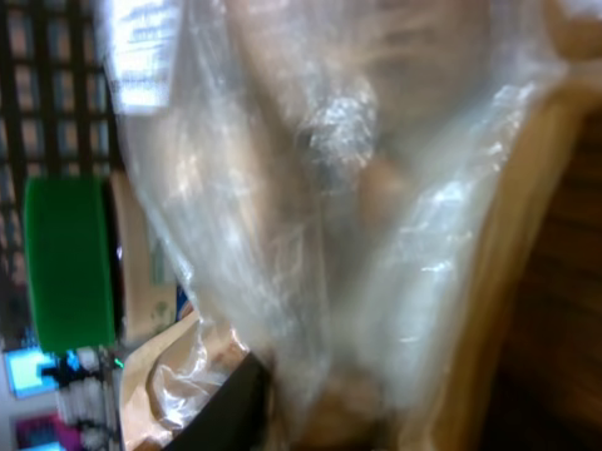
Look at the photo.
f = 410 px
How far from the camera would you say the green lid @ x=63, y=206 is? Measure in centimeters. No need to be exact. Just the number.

13

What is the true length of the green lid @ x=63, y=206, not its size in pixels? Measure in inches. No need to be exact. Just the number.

2

